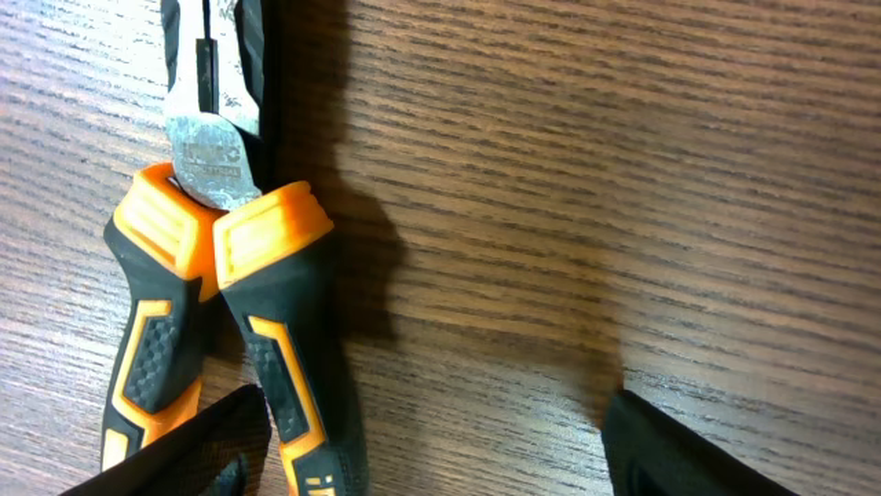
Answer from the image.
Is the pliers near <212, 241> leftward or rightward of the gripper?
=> left
